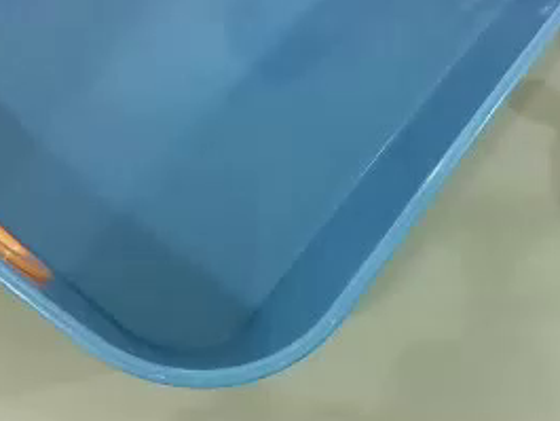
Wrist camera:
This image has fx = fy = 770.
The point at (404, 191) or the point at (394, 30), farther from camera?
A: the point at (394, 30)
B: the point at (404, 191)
A
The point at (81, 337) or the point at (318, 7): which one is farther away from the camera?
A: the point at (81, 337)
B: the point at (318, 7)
B
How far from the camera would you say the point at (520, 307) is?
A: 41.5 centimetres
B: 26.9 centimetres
B
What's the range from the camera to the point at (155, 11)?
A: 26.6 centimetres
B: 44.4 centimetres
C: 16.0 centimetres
A
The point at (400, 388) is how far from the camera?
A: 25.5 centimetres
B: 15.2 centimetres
A
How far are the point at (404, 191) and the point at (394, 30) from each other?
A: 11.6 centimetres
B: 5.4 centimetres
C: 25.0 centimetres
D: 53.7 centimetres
A
